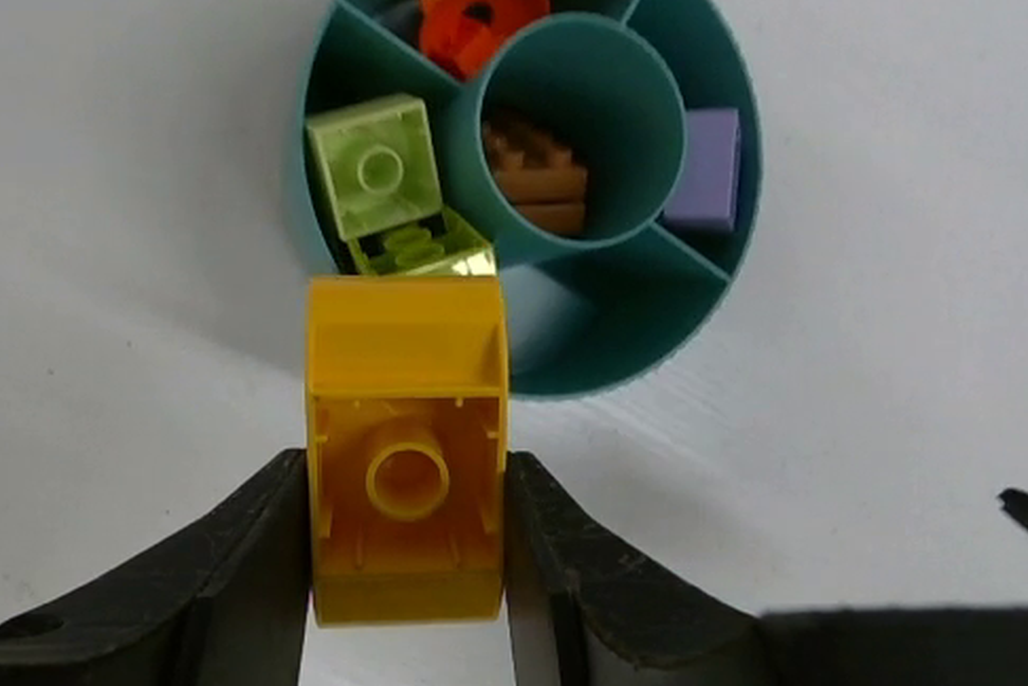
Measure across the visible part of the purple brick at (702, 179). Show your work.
True span ≈ 3.6 cm
Edge pixels: (698, 230), (708, 108)
Span in pixels = √((708 − 698)² + (230 − 108)²) = 122 px
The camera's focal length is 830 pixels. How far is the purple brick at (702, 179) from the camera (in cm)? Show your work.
Distance = focal length × true span ÷ span in pixels = 830 × 3.6 ÷ 122 = 24.5 cm
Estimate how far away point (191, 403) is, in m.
0.310
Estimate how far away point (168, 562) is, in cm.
9.3
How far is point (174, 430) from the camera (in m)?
0.309
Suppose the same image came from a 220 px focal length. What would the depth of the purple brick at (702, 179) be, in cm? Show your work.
Distance = focal length × true span ÷ span in pixels = 220 × 3.6 ÷ 122 = 6.5 cm
